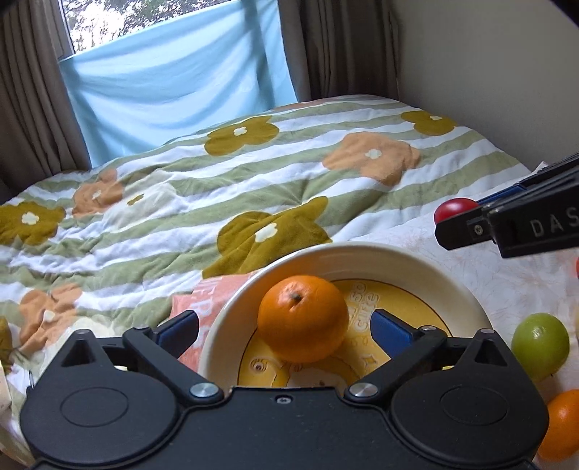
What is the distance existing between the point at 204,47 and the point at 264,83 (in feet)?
1.252

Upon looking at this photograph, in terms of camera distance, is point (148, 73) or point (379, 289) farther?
point (148, 73)

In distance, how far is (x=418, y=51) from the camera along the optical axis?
0.890 meters

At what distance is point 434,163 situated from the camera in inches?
25.62

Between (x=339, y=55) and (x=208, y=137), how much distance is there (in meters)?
0.802

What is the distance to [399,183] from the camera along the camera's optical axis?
628mm

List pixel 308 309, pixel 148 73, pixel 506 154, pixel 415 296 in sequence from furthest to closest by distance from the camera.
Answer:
pixel 148 73 → pixel 506 154 → pixel 415 296 → pixel 308 309

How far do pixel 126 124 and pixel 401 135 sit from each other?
1.257 m

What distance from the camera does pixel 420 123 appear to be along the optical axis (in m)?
0.820

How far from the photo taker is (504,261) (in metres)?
0.207

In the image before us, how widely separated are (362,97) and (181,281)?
113.6 cm

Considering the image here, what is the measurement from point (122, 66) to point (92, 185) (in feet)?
2.036

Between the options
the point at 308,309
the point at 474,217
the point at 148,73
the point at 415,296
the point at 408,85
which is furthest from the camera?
the point at 408,85

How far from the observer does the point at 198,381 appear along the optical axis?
0.066 meters

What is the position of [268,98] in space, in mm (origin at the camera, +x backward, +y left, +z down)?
(-1283, 83, -824)

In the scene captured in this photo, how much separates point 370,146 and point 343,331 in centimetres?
70.0

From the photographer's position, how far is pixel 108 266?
1.920 feet

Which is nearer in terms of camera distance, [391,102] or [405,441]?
[405,441]

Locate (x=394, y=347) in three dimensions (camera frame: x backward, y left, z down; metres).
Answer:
(-0.112, -0.051, 0.044)

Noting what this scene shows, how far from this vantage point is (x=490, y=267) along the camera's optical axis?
0.680 feet

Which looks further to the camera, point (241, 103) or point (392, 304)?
point (241, 103)

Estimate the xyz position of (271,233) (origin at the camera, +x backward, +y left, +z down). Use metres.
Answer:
(-0.528, 0.024, -0.036)

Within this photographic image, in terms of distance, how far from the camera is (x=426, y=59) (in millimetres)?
880
